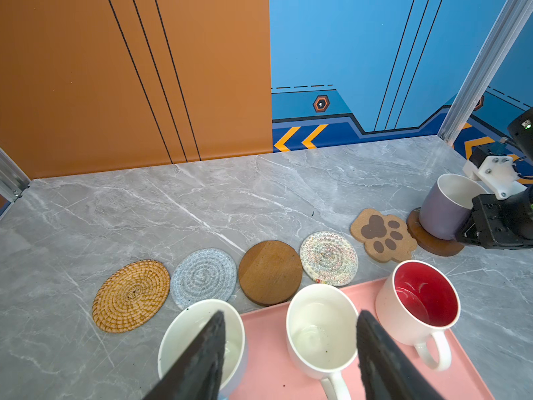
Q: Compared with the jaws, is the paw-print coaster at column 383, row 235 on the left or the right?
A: right
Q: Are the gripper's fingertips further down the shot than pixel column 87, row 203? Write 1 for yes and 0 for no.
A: 1
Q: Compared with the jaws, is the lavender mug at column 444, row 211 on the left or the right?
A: right
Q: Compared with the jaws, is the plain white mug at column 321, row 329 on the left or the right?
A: right
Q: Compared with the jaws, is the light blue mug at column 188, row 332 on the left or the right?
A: left
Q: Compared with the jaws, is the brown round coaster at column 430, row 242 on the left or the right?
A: right
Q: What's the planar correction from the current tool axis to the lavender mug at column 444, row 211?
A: right 26.6 cm, then down 10.6 cm
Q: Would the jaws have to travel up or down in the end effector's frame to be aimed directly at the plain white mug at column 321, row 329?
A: down
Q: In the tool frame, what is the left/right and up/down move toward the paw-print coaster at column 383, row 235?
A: right 18.7 cm, then down 17.7 cm
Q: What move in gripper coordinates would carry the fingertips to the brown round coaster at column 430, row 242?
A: right 27.3 cm, then down 18.3 cm, then forward 28.6 cm
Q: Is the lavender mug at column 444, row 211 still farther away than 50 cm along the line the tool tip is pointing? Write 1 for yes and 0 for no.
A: 0
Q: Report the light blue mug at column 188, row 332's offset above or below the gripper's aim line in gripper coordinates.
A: down 15.1 cm
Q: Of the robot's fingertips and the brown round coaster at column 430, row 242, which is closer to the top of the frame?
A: the brown round coaster at column 430, row 242
